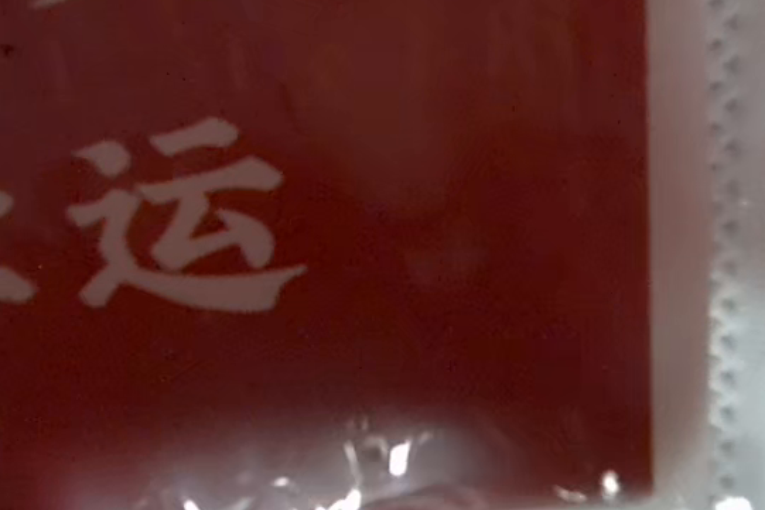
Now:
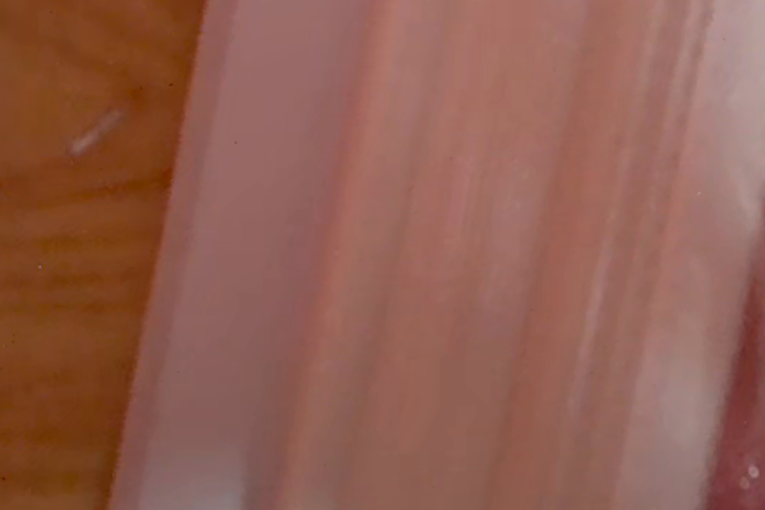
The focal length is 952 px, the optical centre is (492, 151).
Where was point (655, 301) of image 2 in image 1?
out of view
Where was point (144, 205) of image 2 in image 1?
out of view
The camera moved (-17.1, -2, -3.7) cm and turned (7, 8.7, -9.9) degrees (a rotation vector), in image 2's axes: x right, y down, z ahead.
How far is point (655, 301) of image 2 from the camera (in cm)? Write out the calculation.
Match in image 1: out of view, so can't triangulate
Depth ≈ 10.1 cm
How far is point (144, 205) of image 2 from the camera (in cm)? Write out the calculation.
Match in image 1: out of view, so can't triangulate
Depth ≈ 9.1 cm
